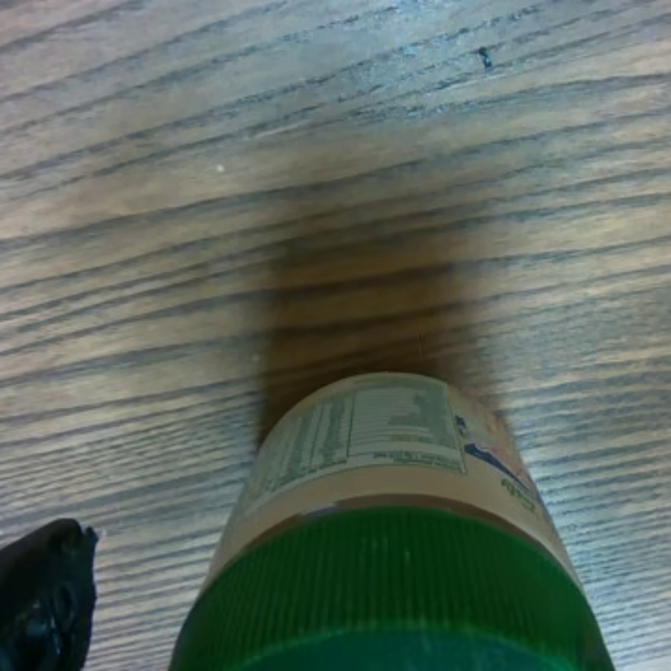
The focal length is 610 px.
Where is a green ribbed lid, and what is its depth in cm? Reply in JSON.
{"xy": [386, 588], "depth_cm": 7.3}
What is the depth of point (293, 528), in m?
0.086
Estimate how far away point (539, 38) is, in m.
0.128
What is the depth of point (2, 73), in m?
0.124
